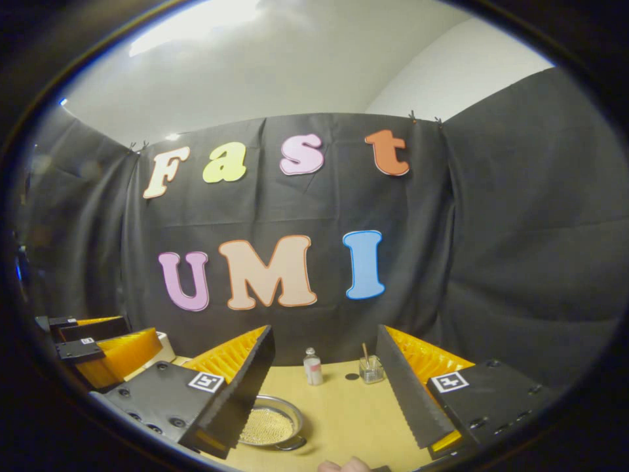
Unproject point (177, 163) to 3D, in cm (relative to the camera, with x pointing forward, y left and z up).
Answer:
(89.3, 74.2, 44.1)

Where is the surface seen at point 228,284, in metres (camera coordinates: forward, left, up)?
(0.808, 0.363, -0.227)

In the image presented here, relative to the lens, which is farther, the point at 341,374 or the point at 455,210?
the point at 455,210

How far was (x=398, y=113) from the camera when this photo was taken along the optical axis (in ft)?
4.856

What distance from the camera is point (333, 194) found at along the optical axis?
903mm

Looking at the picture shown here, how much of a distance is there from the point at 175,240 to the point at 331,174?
31.11 inches

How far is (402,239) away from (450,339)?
60.2 centimetres

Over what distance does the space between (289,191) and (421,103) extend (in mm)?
1331

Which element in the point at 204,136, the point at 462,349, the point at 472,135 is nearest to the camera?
the point at 462,349

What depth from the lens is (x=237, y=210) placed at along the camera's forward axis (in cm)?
86.4

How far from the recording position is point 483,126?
0.643 metres

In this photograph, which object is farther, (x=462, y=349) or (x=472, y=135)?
(x=472, y=135)

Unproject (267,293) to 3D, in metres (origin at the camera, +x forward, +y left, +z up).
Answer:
(0.803, 0.190, -0.259)

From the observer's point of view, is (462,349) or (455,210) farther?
(455,210)

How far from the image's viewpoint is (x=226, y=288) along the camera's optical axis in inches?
31.71

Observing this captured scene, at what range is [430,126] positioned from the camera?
1.014 m

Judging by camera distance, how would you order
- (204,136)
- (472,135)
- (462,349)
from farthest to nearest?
(204,136), (472,135), (462,349)

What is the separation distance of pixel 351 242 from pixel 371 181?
34.2 cm

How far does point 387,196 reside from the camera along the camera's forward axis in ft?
3.002

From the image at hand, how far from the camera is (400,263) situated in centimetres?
85.7

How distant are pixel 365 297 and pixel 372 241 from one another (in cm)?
26.9

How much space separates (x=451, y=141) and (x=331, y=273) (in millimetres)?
1073

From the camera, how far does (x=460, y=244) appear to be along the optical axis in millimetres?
818
